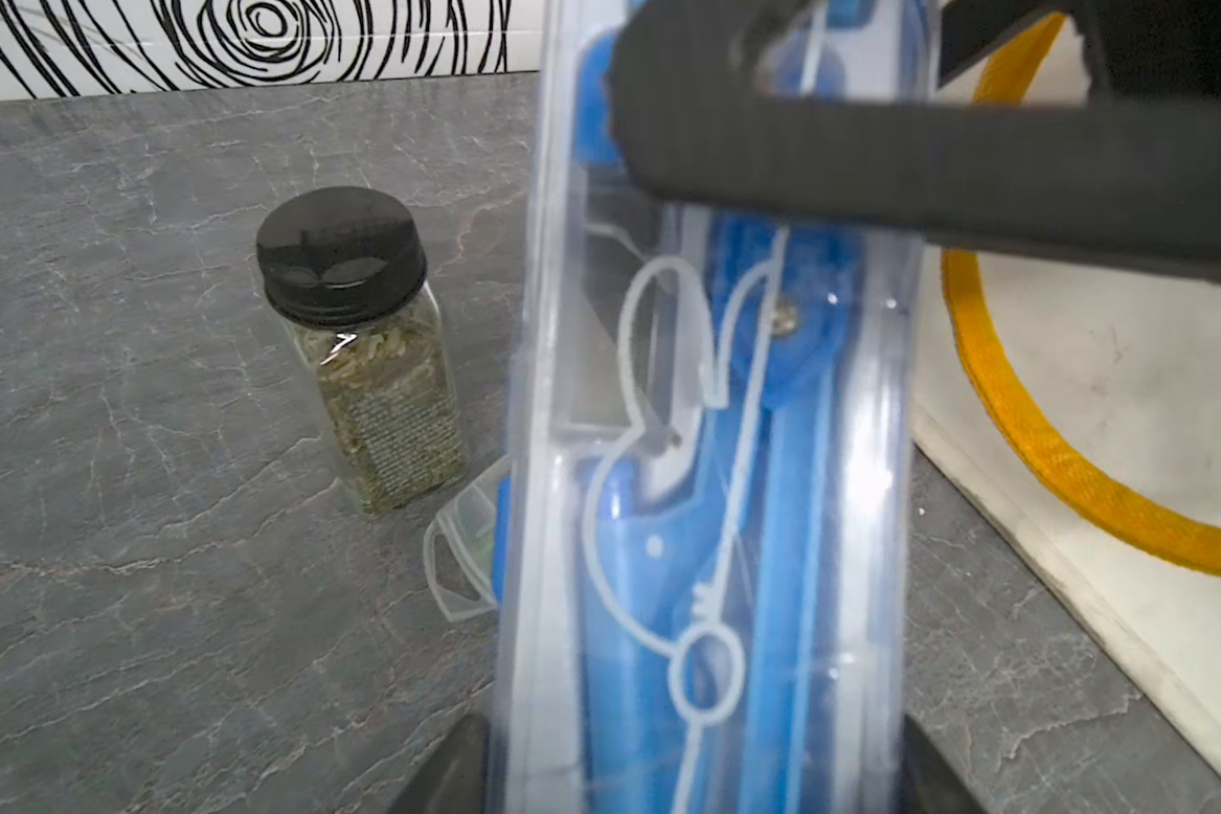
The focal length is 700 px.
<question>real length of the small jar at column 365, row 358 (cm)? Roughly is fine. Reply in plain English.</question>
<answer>The true length of the small jar at column 365, row 358, not its pixel size, is 11cm.</answer>
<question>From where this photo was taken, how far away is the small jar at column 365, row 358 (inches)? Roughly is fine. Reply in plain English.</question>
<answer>The depth of the small jar at column 365, row 358 is 8in.</answer>
